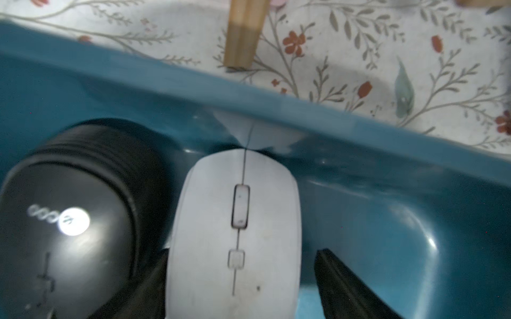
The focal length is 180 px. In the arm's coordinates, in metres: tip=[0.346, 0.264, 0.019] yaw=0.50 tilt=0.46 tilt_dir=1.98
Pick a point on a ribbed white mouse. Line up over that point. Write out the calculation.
Ribbed white mouse: at (235, 253)
Spot straight below the gripper: (248, 258)
Offset right in the image: about -0.007 m
Offset up in the image: about 0.014 m
Image right, in the arm's axes = (cos(yaw), sin(yaw)) = (cos(0.50), sin(0.50)) = (0.878, 0.479)
Image up, in the arm's axes = (-sin(yaw), cos(yaw)) = (-0.479, 0.878)
Move = offset right * image right + offset up * image up = -0.007 * (0.878, 0.479) + 0.014 * (-0.479, 0.878) = (-0.013, 0.009) m
Goal = tip + move = (0.346, 0.264) + (-0.013, 0.009) = (0.333, 0.273) m
Length of the move = sqrt((-0.013)^2 + 0.009^2) = 0.016 m
Lined up before moving (within 0.02 m)? 0.016 < 0.02, so yes
